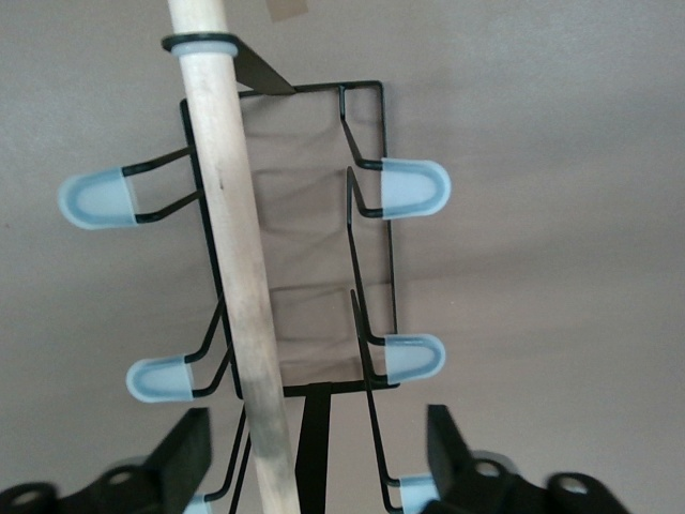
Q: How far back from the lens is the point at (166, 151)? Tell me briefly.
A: The point at (166, 151) has a depth from the camera of 28.1 cm.
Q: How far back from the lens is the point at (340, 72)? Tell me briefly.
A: The point at (340, 72) has a depth from the camera of 26.7 cm.
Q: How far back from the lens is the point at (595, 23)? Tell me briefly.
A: The point at (595, 23) has a depth from the camera of 26.0 cm.
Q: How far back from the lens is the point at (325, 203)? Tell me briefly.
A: The point at (325, 203) has a depth from the camera of 29.3 cm.
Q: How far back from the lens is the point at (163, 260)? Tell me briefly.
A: The point at (163, 260) has a depth from the camera of 30.4 cm.
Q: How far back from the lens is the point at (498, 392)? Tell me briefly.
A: The point at (498, 392) has a depth from the camera of 34.3 cm.
